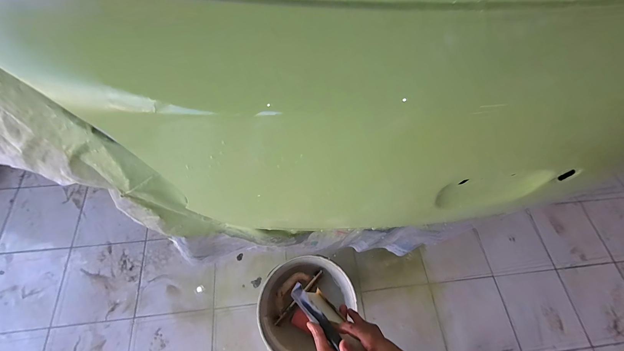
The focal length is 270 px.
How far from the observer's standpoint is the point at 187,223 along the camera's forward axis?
52.4 cm

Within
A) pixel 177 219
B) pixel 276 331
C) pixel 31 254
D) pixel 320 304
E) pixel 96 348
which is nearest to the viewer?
pixel 177 219

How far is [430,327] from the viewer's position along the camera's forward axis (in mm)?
1127

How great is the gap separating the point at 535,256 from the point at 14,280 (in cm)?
233.0

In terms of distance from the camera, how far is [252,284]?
114.5 cm

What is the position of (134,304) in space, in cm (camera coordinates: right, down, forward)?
(-71.8, 52.1, 109.1)

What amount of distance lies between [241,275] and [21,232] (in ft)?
3.446

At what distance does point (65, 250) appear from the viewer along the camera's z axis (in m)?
1.187

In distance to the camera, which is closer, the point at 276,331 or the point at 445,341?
the point at 276,331

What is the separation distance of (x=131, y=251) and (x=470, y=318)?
1498mm

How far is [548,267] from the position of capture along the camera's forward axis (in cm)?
127.4

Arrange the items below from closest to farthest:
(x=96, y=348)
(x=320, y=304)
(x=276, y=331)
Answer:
(x=320, y=304)
(x=276, y=331)
(x=96, y=348)

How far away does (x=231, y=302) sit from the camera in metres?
1.120

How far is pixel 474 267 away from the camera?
4.046ft

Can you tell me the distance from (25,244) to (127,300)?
0.578 m

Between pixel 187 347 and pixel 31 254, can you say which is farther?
pixel 31 254

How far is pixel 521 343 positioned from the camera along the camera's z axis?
111.1 centimetres

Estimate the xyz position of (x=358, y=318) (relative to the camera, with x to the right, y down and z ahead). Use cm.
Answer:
(9.2, 28.3, 53.3)

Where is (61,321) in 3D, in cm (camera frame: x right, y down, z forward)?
(-98.4, 57.4, 105.9)

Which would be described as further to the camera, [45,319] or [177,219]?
[45,319]

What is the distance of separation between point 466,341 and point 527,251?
0.546 m

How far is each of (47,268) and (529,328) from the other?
6.816ft

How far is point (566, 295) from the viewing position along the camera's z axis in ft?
4.048
